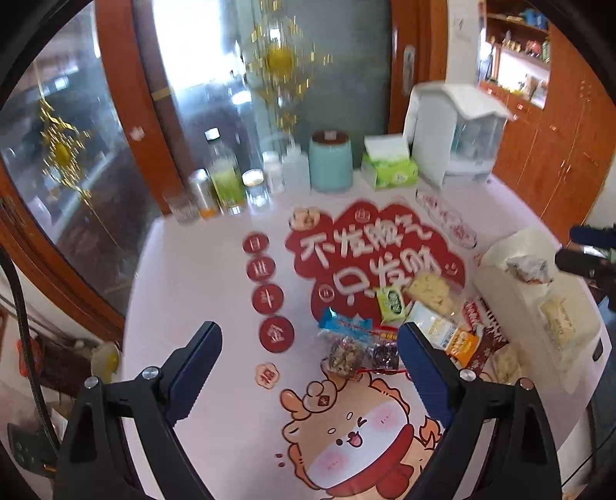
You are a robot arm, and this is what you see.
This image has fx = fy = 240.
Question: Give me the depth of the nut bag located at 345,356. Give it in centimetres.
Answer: Roughly 29.2 centimeters

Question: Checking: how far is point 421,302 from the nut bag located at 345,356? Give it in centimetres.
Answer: Roughly 15.3 centimeters

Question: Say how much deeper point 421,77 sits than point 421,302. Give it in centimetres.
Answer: Roughly 11.1 centimeters

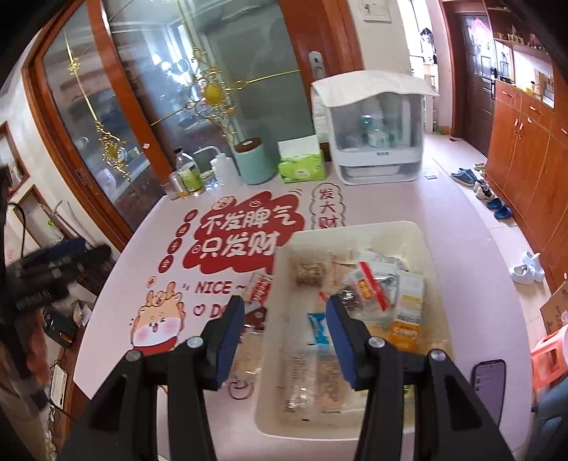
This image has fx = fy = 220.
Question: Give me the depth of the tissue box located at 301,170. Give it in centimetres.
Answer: Roughly 60.4 centimeters

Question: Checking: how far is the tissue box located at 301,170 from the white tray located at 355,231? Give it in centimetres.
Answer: Roughly 32.4 centimeters

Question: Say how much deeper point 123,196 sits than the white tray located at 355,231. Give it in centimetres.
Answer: Roughly 76.6 centimeters

